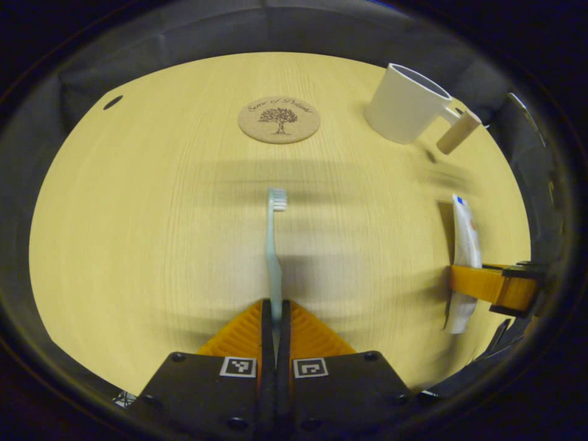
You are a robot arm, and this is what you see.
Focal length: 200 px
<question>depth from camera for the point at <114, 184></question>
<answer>14.7 cm.</answer>
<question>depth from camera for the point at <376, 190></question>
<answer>17.0 cm.</answer>
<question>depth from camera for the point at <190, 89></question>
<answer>20.1 cm.</answer>
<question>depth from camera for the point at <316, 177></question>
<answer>16.7 cm.</answer>
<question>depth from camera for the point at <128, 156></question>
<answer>15.8 cm.</answer>
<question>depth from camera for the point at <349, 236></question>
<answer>15.4 cm.</answer>
